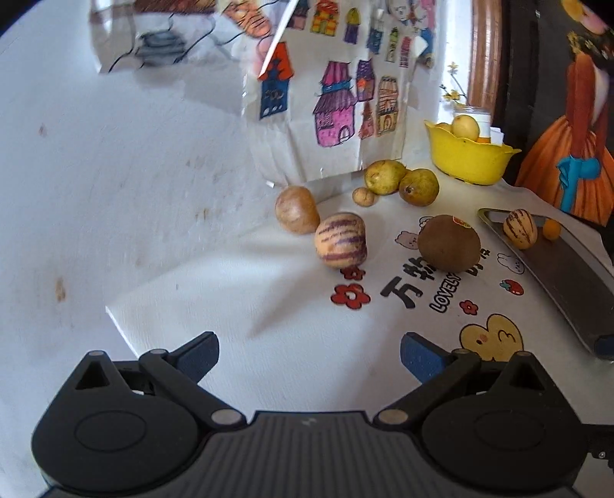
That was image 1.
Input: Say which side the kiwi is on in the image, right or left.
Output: Right
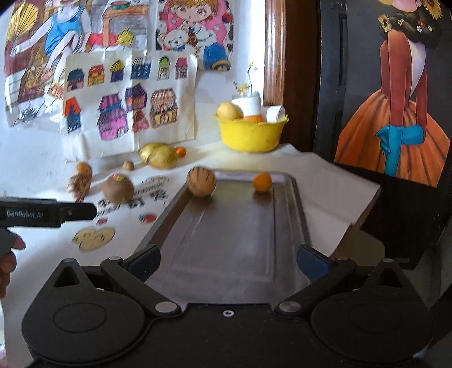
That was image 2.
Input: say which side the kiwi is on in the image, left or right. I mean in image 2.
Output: Left
